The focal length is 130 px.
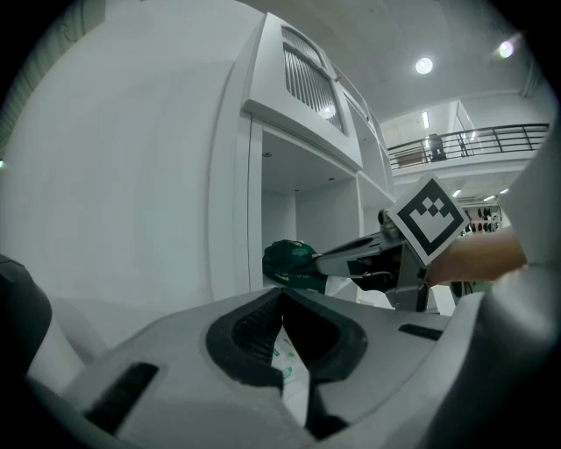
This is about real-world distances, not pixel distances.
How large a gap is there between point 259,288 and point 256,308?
5.9 cm

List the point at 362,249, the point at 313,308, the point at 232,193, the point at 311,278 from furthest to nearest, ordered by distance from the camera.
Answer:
the point at 311,278 > the point at 362,249 > the point at 232,193 > the point at 313,308

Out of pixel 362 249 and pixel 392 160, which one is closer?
pixel 362 249

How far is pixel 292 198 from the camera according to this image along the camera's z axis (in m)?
0.46

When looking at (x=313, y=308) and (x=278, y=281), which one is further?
(x=278, y=281)

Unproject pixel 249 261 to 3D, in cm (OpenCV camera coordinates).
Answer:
(-3.1, 3.7, 12.4)

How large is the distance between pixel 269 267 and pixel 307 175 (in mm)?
216

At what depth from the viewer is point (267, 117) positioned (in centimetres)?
13.8

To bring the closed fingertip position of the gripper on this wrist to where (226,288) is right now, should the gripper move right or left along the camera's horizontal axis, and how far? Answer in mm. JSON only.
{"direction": "left", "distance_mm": 58}

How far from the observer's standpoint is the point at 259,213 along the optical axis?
0.13 meters

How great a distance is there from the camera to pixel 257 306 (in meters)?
0.07

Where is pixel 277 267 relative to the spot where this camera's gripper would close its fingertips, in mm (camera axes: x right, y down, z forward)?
(-14, 23, 113)

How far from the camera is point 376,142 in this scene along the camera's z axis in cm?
53.6

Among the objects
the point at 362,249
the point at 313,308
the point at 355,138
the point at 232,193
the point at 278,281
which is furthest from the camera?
the point at 355,138

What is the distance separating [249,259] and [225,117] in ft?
0.49

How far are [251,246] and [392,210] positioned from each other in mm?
142

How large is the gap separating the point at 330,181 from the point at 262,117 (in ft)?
0.78

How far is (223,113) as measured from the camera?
0.360ft

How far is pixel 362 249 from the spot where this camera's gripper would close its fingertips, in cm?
10.1

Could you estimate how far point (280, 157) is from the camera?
0.684 ft

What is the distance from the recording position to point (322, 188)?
0.37 m

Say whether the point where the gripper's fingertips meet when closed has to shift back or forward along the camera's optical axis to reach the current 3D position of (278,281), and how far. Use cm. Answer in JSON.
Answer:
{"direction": "forward", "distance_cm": 11.0}

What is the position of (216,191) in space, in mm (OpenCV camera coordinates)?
(-58, -29, 111)

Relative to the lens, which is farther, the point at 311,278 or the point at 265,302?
the point at 311,278

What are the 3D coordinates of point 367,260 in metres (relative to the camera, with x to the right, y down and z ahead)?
(0.100, 0.041, 0.134)

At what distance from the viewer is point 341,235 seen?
323 mm

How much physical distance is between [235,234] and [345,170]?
262 mm
